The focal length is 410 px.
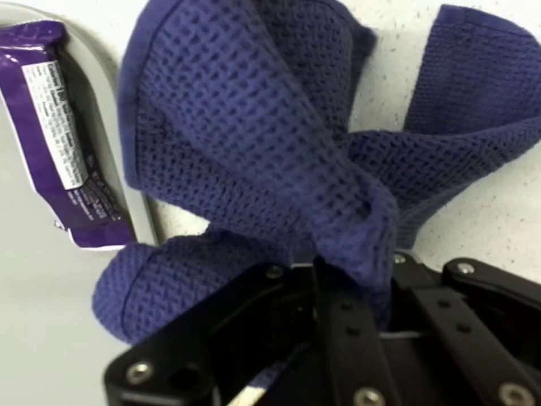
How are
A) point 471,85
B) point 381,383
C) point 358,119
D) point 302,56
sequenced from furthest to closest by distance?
1. point 358,119
2. point 471,85
3. point 302,56
4. point 381,383

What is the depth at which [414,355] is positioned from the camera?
3.56 inches

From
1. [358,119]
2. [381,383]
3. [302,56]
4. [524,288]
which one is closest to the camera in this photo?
[381,383]

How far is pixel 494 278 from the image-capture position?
0.375 feet

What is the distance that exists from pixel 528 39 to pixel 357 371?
0.202 m

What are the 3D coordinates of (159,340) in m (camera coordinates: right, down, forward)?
(-0.025, 0.031, 0.093)

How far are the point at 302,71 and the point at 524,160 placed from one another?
0.194 m

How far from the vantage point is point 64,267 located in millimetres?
302

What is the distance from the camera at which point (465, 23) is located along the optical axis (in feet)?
0.702

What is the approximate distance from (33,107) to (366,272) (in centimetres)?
20.4

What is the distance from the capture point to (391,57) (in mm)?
239

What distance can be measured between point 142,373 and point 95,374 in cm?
31.2

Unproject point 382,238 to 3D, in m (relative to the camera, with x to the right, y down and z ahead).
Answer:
(0.031, 0.010, 0.115)

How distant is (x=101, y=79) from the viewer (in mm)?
232

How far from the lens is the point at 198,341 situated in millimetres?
93

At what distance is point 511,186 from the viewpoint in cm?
27.2

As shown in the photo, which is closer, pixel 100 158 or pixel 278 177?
pixel 278 177

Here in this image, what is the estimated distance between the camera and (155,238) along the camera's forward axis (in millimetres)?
280

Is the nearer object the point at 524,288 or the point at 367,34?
the point at 524,288

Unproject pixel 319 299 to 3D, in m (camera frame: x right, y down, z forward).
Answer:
(0.012, 0.024, 0.103)

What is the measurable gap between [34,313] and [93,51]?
8.40 inches

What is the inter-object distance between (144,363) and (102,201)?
7.64 inches
